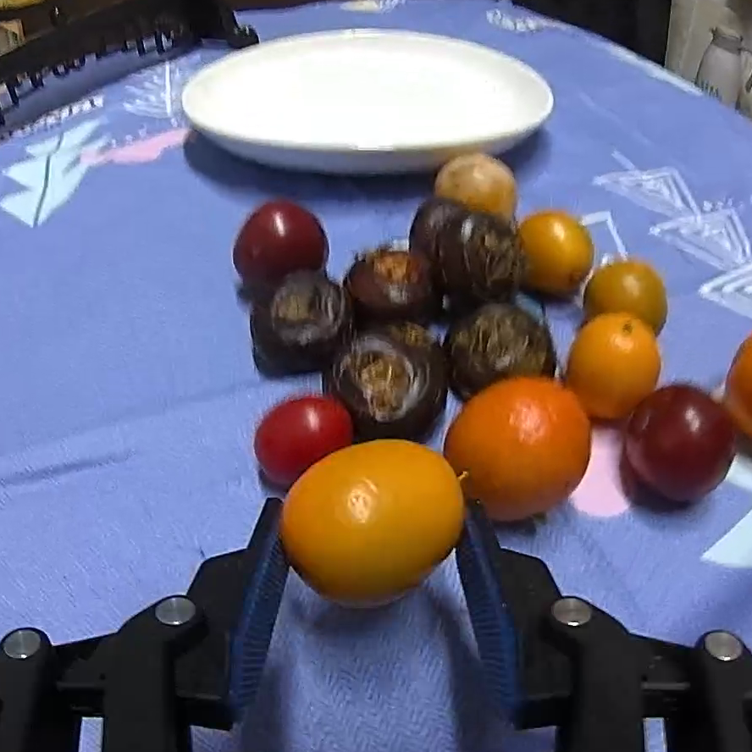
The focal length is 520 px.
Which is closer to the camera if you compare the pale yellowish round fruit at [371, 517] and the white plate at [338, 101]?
The pale yellowish round fruit
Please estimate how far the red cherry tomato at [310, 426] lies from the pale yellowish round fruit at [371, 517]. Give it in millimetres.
Around 60mm
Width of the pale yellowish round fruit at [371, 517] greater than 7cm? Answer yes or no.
No
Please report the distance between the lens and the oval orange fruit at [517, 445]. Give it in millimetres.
Around 131mm
